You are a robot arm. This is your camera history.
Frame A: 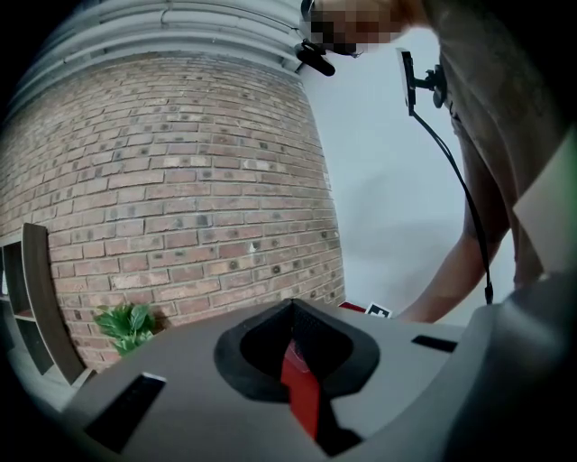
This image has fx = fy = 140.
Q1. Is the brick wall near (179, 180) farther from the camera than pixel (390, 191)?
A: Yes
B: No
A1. B

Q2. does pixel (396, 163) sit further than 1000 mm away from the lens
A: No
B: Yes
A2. A

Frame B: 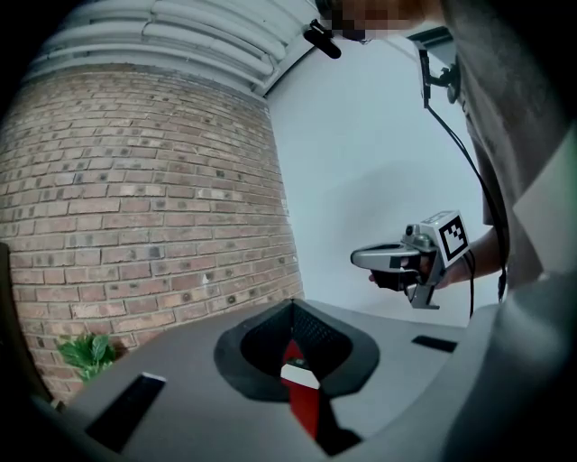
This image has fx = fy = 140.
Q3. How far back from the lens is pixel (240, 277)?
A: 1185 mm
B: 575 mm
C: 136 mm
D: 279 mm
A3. B

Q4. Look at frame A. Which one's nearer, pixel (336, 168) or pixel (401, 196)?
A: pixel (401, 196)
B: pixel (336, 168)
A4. A

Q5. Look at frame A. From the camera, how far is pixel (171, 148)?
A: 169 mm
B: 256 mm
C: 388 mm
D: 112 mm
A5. C

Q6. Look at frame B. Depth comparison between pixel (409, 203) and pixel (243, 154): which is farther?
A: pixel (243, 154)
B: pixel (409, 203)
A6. A

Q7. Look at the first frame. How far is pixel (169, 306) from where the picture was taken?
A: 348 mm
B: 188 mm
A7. A

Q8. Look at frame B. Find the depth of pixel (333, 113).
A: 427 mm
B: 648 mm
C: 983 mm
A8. B

